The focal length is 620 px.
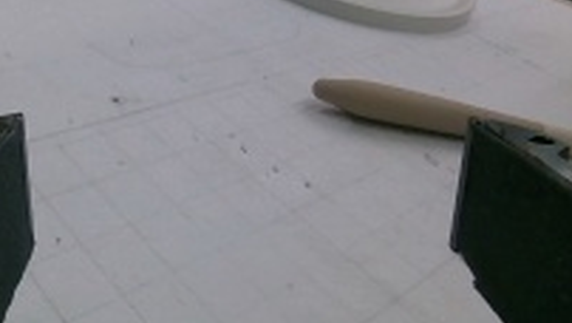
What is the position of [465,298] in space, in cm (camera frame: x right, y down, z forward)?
(5.9, 4.6, 22.4)

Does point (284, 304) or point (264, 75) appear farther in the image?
point (264, 75)

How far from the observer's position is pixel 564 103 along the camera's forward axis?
1.302ft

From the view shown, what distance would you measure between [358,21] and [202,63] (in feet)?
0.472

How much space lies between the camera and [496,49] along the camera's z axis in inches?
17.42

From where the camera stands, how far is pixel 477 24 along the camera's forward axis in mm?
478

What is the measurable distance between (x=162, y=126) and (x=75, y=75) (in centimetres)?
5.0

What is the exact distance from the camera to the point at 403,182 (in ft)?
0.887

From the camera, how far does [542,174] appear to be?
9.0 cm

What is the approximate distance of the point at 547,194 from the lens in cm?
8.8

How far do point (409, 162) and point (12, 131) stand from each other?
0.218 meters

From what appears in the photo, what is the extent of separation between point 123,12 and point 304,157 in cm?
14.0

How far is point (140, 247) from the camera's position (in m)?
0.193

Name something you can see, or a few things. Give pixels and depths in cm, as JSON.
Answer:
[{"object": "spatula handle", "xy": [434, 111], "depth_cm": 30.5}]

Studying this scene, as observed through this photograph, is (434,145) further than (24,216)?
Yes

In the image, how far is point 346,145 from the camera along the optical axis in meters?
0.281

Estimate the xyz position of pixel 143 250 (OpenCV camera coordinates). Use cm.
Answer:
(-4.6, 2.8, 19.2)

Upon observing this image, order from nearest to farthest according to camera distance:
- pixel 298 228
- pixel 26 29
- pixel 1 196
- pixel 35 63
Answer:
pixel 1 196 → pixel 298 228 → pixel 35 63 → pixel 26 29
